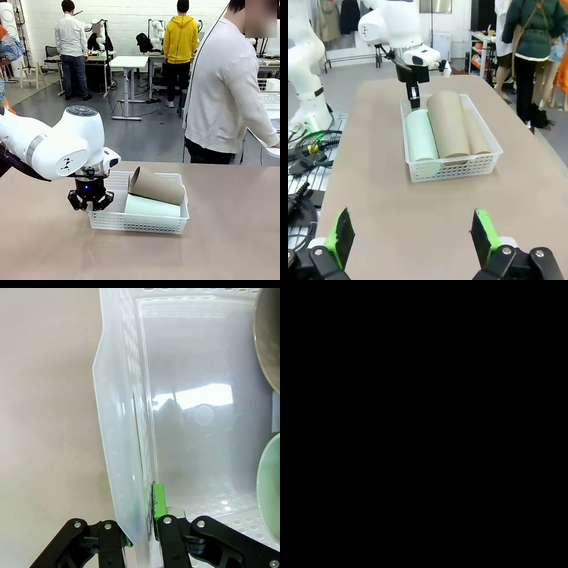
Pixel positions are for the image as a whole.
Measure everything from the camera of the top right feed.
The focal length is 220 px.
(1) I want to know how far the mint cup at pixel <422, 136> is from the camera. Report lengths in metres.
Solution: approx. 0.50 meters
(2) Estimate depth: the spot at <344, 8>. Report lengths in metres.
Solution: approx. 3.14 meters
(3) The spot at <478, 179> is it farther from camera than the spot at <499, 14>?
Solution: no
